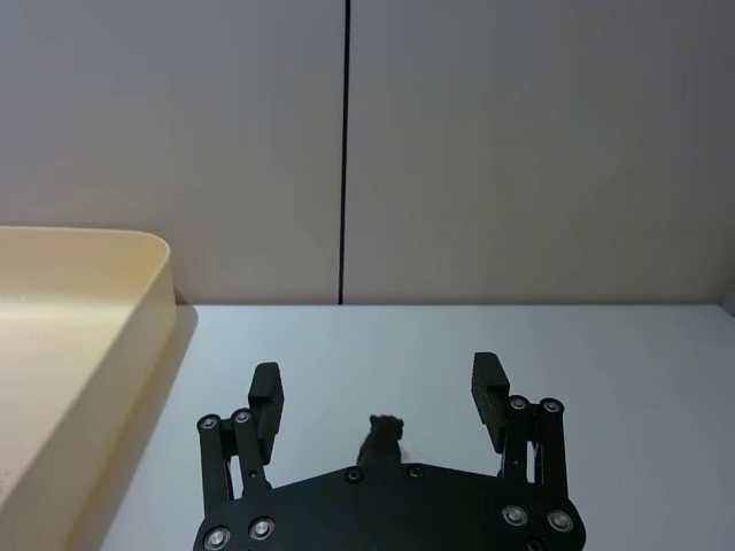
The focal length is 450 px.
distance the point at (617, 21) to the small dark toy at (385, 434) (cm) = 34.7
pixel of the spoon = not found
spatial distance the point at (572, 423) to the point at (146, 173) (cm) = 40.5
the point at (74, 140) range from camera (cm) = 36.4
